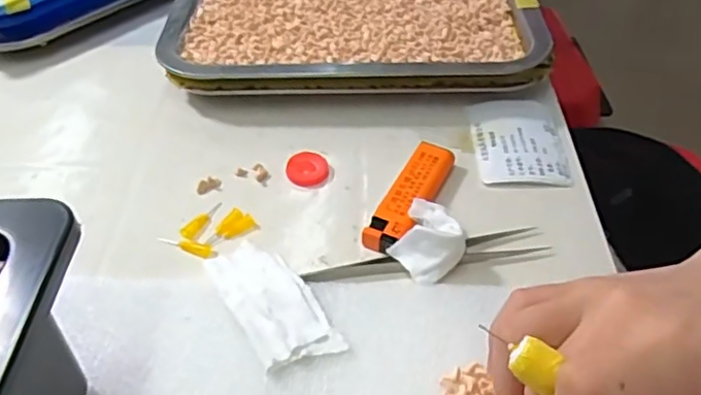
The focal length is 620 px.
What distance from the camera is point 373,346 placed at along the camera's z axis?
0.288 m

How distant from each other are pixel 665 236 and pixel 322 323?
464mm

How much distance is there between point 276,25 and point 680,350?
33.3 centimetres

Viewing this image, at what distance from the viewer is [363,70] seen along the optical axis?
0.391m

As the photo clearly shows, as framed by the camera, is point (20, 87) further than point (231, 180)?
Yes

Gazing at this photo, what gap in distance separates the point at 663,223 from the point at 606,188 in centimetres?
6.4

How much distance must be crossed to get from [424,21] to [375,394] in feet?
0.882

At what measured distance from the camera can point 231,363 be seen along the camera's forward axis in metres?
0.280

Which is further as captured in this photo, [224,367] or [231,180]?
[231,180]

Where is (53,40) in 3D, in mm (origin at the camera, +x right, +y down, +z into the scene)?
(-216, -114, 451)

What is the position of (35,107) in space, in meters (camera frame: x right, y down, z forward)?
(-0.210, -0.060, 0.417)

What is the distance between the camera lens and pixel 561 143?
38.4 cm

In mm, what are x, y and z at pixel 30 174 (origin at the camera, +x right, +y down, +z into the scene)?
(-189, -14, 371)

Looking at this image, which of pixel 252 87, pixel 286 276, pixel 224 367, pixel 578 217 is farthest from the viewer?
pixel 252 87

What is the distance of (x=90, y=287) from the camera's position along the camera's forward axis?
0.309 meters

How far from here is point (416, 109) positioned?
404 millimetres

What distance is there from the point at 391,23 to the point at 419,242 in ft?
0.622

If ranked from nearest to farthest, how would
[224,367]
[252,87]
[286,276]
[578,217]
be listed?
[224,367] < [286,276] < [578,217] < [252,87]

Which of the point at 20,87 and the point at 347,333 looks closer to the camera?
the point at 347,333

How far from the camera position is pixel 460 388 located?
0.268 metres

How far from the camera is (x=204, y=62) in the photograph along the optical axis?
1.326ft

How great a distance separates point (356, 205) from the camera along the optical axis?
357 mm

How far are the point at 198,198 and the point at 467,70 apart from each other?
0.183m
